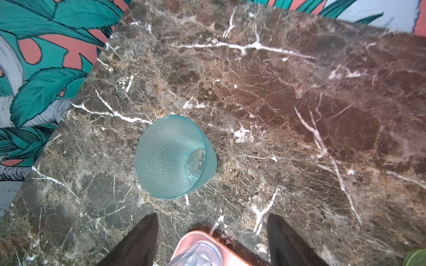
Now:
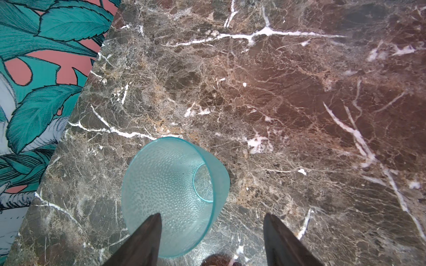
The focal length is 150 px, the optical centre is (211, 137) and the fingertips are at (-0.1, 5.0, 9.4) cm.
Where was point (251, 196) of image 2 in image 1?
[233, 176]
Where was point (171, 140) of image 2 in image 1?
[178, 119]
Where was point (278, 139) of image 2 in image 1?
[258, 132]
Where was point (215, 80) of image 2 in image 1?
[211, 80]
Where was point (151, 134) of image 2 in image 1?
[152, 120]
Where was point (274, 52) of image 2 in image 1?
[261, 63]
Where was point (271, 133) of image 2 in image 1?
[253, 127]
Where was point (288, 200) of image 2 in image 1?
[261, 180]
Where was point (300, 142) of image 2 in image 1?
[274, 136]
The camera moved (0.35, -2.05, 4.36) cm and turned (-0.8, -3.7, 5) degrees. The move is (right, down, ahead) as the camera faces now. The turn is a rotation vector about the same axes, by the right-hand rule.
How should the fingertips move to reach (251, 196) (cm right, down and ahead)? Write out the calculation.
Same point in image 1: (233, 176)
Lens distortion: small
With the camera's turn undone = (233, 176) rotated by (0.8, 3.7, -5) degrees = (246, 172)
Parallax in y = 172 - 196 = -24 px
Pixels from centre = 172 - 137 = 35 px
Depth = (focal length * move down - pixels from centre * move ahead) / parallax = (150 * (-2.05) - 35 * 4.36) / (-24) = (-307.5 - 152.6) / (-24) = -460.1 / (-24) = 19.2 cm
Right of the camera ≈ 5.1 cm
Down from the camera ≈ 7.0 cm
Offset = (right, down, depth) - fingertips = (5.1, 7.0, 19.2) - (-0.1, 5.0, 9.4) = (5.2, 2.0, 9.8) cm
Would closing now pinch that exact spot? no
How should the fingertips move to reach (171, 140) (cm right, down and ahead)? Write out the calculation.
Same point in image 1: (178, 119)
Lens distortion: small
With the camera's turn undone = (178, 119) rotated by (0.8, 3.7, -5) degrees = (186, 120)
Parallax in y = 120 - 140 = -20 px
Pixels from centre = 120 - 137 = -17 px
Depth = (focal length * move down - pixels from centre * move ahead) / parallax = (150 * (-2.05) - (-17) * 4.36) / (-20) = (-307.5 - (-74.12)) / (-20) = -233.38 / (-20) = 11.7 cm
Right of the camera = (x - centre x) * depth / focal length = (171 - 211) * 11.7 / 150 = -3.1 cm
Down from the camera = (y - centre y) * depth / focal length = (140 - 137) * 11.7 / 150 = 0.2 cm
Offset = (right, down, depth) - fingertips = (-3.1, 0.2, 11.7) - (-0.1, 5.0, 9.4) = (-3.0, -4.8, 2.3) cm
Would closing now pinch that exact spot? no
